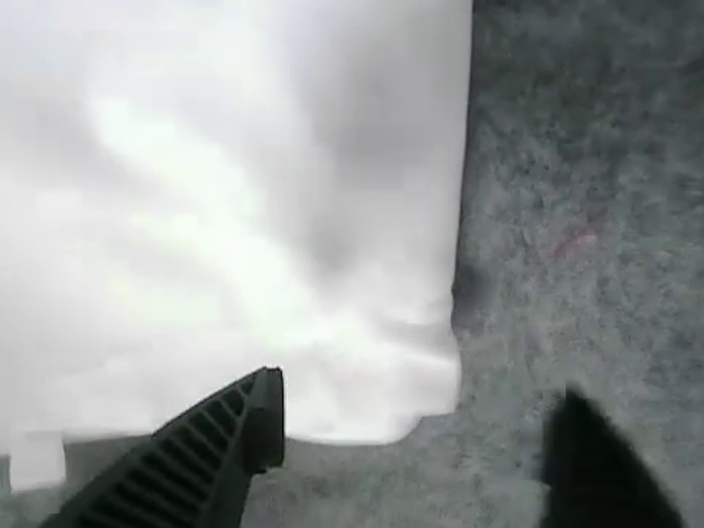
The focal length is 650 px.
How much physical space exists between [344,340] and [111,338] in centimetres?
6.4

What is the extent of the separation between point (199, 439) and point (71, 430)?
0.332 ft

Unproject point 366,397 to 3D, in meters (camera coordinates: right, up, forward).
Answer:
(0.004, -0.037, 0.179)

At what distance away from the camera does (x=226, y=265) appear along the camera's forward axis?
16.6cm

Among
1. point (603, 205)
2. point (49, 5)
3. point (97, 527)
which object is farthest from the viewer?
point (603, 205)

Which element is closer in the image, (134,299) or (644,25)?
(644,25)

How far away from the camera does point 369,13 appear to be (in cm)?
14.3

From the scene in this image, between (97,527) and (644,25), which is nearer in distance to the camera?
(97,527)

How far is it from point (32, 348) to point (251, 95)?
0.308 ft

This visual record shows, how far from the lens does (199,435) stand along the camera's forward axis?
0.106 metres

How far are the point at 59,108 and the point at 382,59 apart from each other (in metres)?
0.076

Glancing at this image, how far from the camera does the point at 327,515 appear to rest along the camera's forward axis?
0.199 m

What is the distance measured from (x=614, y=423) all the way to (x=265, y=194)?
0.119m

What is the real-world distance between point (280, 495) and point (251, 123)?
113 millimetres

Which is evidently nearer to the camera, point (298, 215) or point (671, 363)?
point (298, 215)

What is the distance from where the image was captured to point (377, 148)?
0.502ft

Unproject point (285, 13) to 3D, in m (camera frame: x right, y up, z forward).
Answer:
(-0.014, 0.054, 0.142)

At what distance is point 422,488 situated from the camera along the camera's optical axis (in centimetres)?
19.6

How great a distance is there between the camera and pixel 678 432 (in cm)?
18.9

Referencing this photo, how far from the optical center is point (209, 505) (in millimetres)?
92

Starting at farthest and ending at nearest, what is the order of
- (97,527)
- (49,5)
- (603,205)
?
(603,205) → (49,5) → (97,527)

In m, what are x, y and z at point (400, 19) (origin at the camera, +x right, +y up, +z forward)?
(0.011, 0.053, 0.144)

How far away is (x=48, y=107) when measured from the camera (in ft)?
0.494
